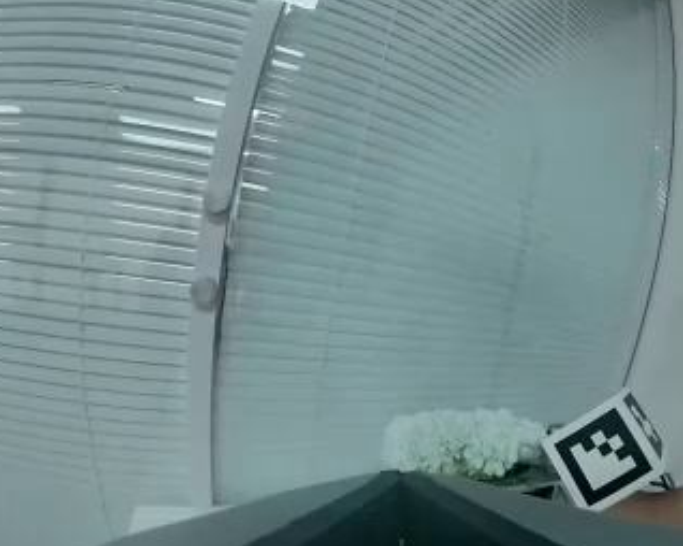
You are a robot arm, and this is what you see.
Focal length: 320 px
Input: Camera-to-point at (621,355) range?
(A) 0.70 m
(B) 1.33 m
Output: A
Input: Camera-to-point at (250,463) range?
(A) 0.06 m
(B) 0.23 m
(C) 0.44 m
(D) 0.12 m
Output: C
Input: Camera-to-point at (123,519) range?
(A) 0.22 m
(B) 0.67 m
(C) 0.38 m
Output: C
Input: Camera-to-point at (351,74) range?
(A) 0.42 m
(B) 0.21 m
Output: A
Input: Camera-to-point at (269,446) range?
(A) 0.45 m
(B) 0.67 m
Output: A
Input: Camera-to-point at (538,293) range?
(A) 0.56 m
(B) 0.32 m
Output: A
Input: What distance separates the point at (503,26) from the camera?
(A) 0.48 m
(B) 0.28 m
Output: A
